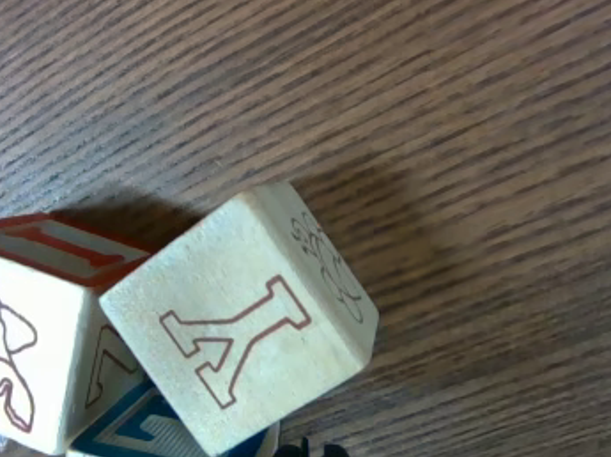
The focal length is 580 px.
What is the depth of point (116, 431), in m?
0.097
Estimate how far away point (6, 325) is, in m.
0.090
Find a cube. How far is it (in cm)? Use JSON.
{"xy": [243, 316], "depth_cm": 8.2}
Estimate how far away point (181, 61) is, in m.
0.107
